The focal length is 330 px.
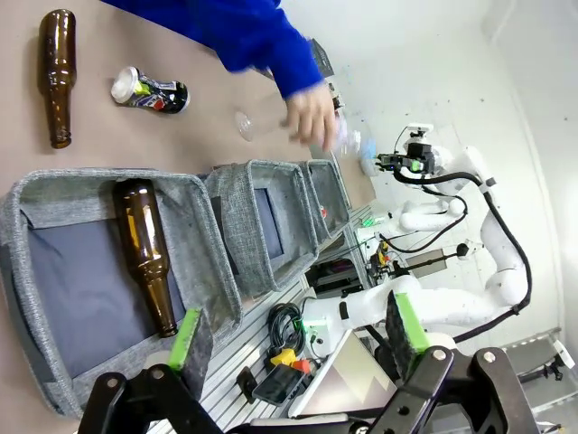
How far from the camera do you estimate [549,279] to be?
2.856 metres

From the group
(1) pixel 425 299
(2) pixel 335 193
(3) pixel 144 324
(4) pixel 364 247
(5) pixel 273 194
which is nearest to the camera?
(3) pixel 144 324

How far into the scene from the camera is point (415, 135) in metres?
0.911

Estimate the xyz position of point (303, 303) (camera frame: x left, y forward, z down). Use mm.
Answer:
(-49, 1078, 272)

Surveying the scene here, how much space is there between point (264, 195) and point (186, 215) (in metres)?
0.305

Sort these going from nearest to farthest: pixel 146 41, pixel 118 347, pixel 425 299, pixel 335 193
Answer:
pixel 118 347
pixel 146 41
pixel 425 299
pixel 335 193

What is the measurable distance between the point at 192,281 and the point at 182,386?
39.3cm

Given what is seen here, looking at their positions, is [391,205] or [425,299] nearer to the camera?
[425,299]

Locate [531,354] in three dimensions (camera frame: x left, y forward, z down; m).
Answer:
(-2.798, 2.826, 1.534)

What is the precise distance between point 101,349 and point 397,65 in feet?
11.942

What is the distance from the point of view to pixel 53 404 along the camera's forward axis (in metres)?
0.223

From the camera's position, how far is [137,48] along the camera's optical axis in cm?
48.6

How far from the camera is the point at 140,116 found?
0.465 metres

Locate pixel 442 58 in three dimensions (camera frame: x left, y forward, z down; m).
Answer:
(-1.612, 2.906, -1.728)

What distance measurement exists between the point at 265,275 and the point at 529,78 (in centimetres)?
312.6

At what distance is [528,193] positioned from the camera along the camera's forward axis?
111.02 inches

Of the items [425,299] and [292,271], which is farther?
[425,299]

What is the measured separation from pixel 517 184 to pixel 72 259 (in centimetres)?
370.3

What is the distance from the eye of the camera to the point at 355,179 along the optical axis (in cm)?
240.2

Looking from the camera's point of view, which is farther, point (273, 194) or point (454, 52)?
point (454, 52)

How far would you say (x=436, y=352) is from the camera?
0.303 feet

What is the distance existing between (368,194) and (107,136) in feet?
8.145

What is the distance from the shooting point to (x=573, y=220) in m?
2.297
